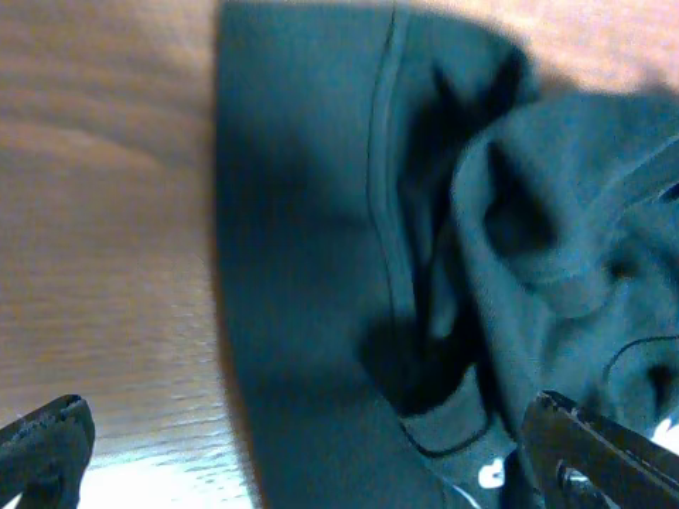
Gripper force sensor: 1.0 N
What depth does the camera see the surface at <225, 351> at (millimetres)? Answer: Roughly 157 millimetres.
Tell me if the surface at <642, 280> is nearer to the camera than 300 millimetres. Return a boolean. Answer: True
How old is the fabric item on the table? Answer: Can't tell from a photo
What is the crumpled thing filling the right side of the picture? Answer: A dark teal cloth garment
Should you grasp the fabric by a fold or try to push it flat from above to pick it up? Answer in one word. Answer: Fold
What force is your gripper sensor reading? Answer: My gripper force sensor reads 1.0 N.
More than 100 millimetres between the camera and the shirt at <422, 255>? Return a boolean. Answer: True
